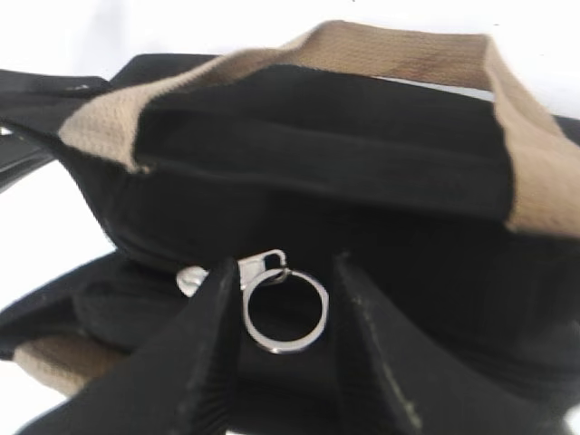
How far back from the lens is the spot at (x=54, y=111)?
5.3 inches.
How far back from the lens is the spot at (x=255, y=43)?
11.7 inches.
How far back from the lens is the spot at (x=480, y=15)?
10.1 inches.
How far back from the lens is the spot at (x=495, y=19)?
10.1 inches.
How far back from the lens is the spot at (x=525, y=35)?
9.9 inches.
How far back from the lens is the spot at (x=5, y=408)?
15.6 inches.
